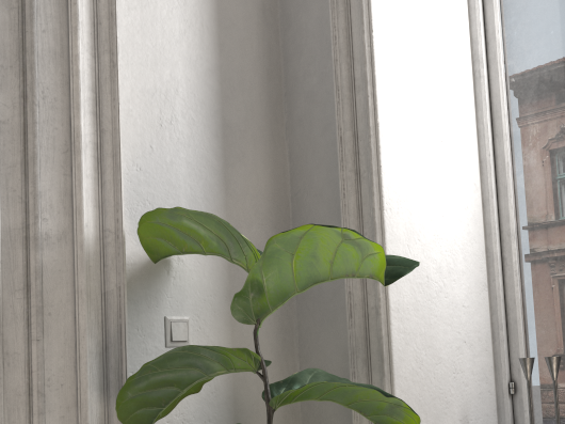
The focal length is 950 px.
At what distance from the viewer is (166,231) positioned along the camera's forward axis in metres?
2.35

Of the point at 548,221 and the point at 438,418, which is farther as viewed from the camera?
the point at 548,221

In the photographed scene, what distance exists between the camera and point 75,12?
2.41 m

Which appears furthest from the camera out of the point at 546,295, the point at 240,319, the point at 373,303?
the point at 546,295

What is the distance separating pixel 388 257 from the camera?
2055 millimetres

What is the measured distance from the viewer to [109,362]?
2.30m

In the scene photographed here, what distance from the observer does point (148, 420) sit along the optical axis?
221 cm

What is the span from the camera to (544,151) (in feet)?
9.11

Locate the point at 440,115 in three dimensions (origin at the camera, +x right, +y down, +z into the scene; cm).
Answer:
(47, -28, 279)

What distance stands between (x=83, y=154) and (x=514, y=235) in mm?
1286

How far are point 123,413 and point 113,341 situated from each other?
20cm

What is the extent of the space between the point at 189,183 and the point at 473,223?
34.2 inches

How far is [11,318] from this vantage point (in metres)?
2.26

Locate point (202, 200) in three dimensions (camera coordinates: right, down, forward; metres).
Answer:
(-0.22, -0.03, 2.60)

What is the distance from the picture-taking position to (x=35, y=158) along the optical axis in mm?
2319

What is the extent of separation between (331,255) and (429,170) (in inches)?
30.4

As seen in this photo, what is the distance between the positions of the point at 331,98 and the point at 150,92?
0.52m

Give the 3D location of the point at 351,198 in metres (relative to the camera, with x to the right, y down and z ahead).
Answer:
(0.19, -0.04, 2.60)

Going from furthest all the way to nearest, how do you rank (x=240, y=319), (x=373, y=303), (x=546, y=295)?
(x=546, y=295)
(x=373, y=303)
(x=240, y=319)

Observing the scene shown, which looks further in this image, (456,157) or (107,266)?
(456,157)

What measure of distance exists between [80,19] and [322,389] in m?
1.10

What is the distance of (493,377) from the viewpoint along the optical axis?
2771 millimetres

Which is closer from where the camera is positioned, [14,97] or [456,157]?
[14,97]
